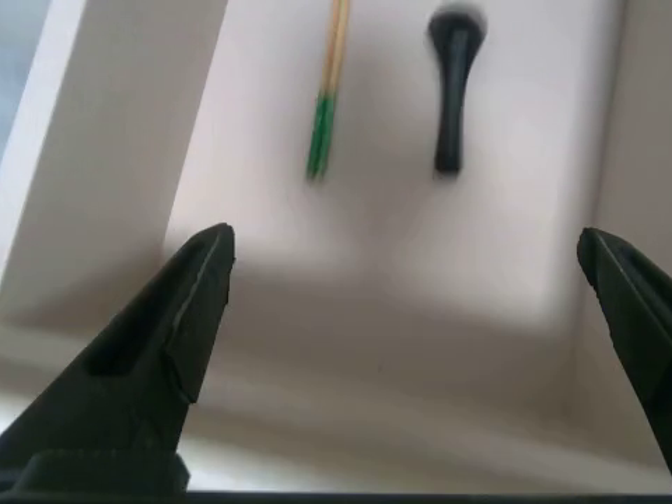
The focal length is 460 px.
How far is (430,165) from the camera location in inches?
14.91

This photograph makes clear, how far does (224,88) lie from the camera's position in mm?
393

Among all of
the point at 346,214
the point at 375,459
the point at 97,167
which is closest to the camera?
the point at 375,459

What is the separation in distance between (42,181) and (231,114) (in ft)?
0.577

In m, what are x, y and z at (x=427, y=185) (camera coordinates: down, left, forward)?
(-0.056, -0.077, 0.376)

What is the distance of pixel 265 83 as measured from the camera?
0.396m

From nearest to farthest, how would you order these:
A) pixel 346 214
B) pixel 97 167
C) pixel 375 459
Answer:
pixel 375 459, pixel 97 167, pixel 346 214

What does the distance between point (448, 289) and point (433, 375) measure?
0.224 ft

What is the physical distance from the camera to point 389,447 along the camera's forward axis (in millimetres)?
202

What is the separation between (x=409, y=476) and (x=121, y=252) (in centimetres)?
24.3

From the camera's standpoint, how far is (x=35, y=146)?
24.3 cm

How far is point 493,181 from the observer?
37.2 centimetres

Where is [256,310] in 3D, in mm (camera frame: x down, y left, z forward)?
(45, 61, 366)

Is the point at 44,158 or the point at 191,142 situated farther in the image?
the point at 191,142

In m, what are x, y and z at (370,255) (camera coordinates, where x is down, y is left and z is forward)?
(0.003, -0.028, 0.368)

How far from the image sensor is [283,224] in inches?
14.92

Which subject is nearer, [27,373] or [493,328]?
[27,373]

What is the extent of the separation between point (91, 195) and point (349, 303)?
0.189m

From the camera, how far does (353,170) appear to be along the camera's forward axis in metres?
0.383

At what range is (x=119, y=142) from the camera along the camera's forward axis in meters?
0.301

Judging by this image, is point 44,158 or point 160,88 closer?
point 44,158

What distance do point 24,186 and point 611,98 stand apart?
0.401m

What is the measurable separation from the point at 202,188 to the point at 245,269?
7.6 centimetres
